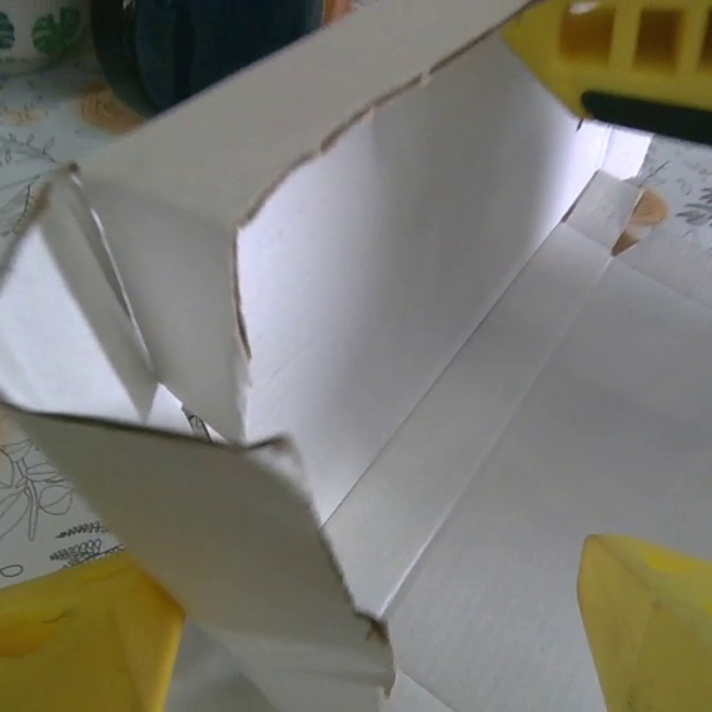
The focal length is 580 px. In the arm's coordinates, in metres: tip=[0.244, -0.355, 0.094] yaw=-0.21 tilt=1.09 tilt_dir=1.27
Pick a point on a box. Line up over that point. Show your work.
Box: pixel (417, 396)
Spot straight below the gripper: (335, 648)
Gap right in the picture ≈ 0.025 m
Gap up in the picture ≈ 0.076 m
Picture right, in the arm's axes = (cos(yaw), sin(yaw)) = (cos(-0.21), sin(-0.21)) = (0.978, -0.208)
Picture up, in the arm's axes = (-sin(yaw), cos(yaw)) = (0.208, 0.978)
Move = gap right × picture right + gap up × picture up = 0.025 × (0.978, -0.208) + 0.076 × (0.208, 0.978) = (0.040, 0.069) m
Target = tip + move = (0.244, -0.355) + (0.040, 0.069) = (0.284, -0.286) m
Distance to move = √(0.040² + 0.069²) = 0.080 m
Already lined up (within 0.02 m)? 0.080 ≥ 0.02, so no
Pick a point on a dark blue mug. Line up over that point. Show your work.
Dark blue mug: pixel (163, 51)
Spot straight below the gripper: (335, 648)
Gap right in the picture ≈ -0.075 m
Gap up in the picture ≈ 0.187 m
Picture right, in the arm's axes = (cos(yaw), sin(yaw)) = (cos(-0.21), sin(-0.21)) = (0.978, -0.208)
Picture up, in the arm's axes = (-sin(yaw), cos(yaw)) = (0.208, 0.978)
Move = gap right × picture right + gap up × picture up = -0.075 × (0.978, -0.208) + 0.187 × (0.208, 0.978) = (-0.034, 0.198) m
Target = tip + move = (0.244, -0.355) + (-0.034, 0.198) = (0.210, -0.157) m
Distance to move = √((-0.034)² + 0.198²) = 0.201 m
Already lined up (within 0.02 m)? 0.201 ≥ 0.02, so no
